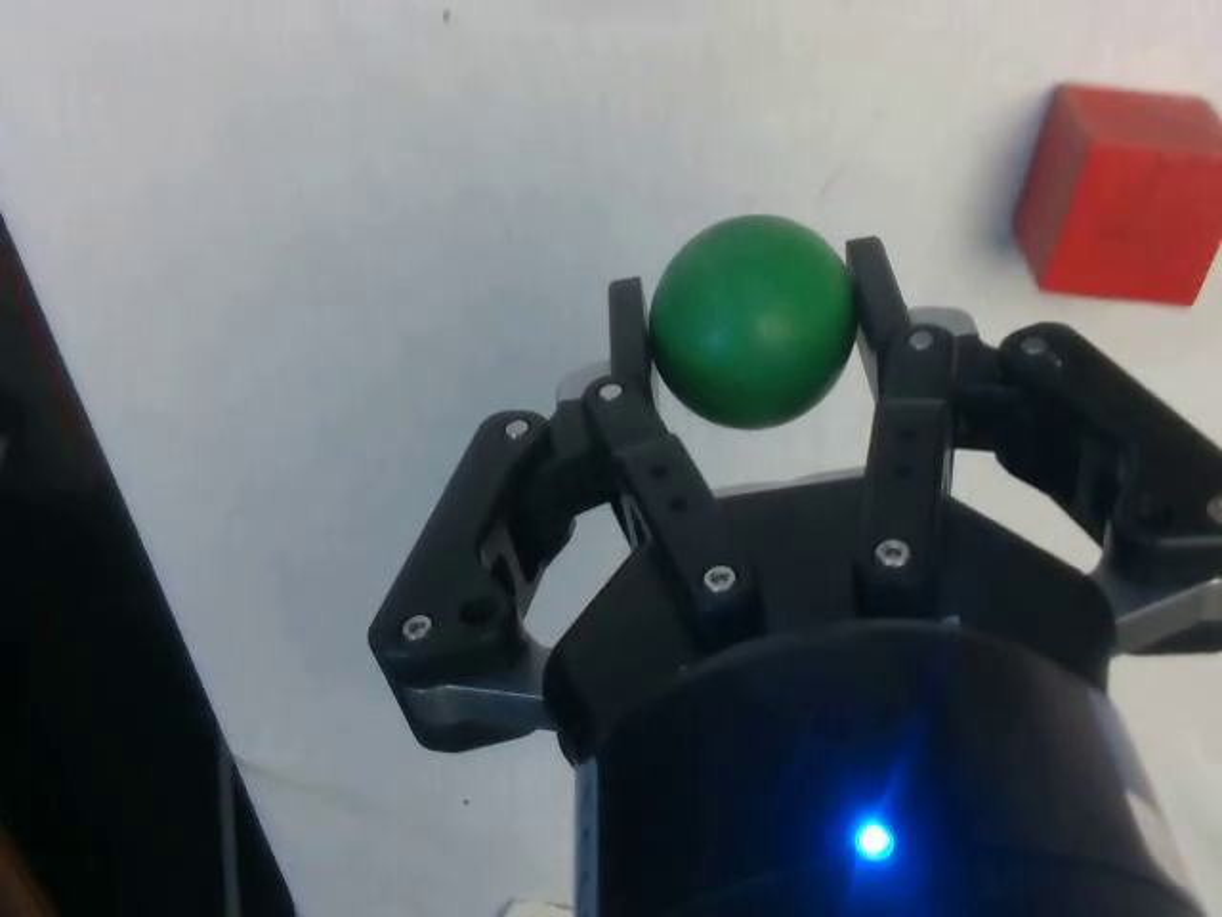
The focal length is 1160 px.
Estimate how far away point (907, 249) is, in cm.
41.3
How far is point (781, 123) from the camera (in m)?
0.39
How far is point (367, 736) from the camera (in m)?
0.60
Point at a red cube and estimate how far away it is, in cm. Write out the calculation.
Location: (1121, 195)
Opposite edges: (1109, 299), (1132, 90)
Span in pixels = sqrt((1132 - 1109)**2 + (299 - 90)**2) = 210 px
Real span ~ 6.7 cm
Distance = focal length * real span / span in pixels = 1160 * 6.7 / 210 = 37.0 cm
